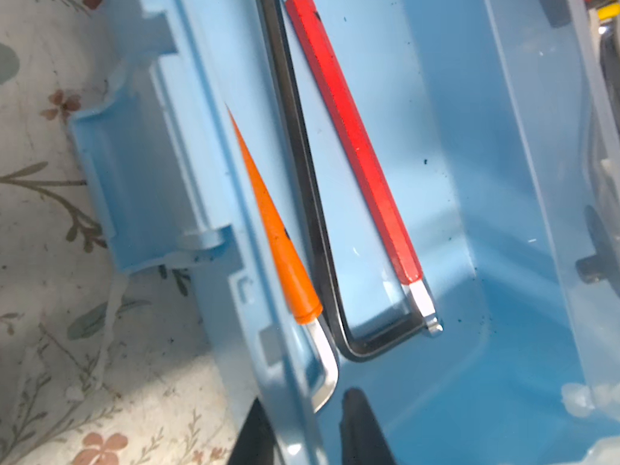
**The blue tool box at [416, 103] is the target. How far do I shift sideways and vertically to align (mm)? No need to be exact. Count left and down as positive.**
-57, -30

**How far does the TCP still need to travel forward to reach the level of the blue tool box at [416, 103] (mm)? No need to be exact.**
136

